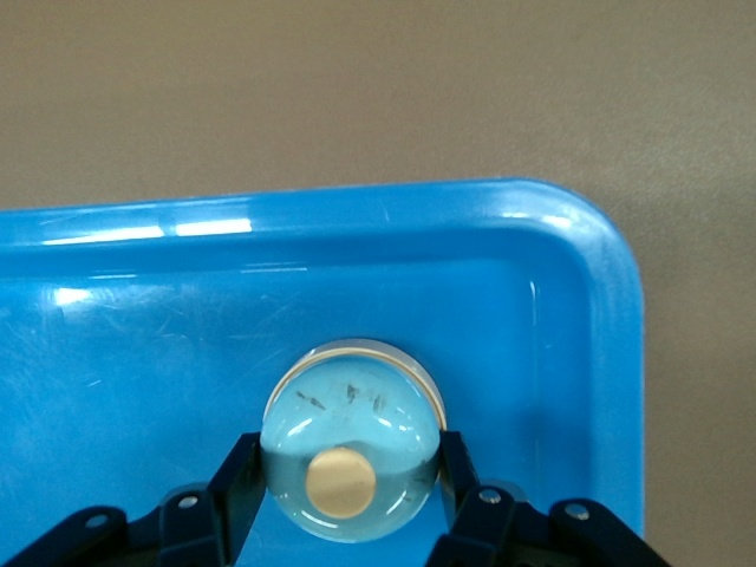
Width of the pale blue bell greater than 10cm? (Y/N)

N

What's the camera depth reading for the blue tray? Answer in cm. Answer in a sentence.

The estimated depth of the blue tray from the camera is 13cm.

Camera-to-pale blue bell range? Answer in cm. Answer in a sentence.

In this image, the depth of the pale blue bell is roughly 13cm.

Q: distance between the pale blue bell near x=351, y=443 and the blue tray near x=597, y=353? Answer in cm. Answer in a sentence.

From the pale blue bell to the blue tray it is 7cm.

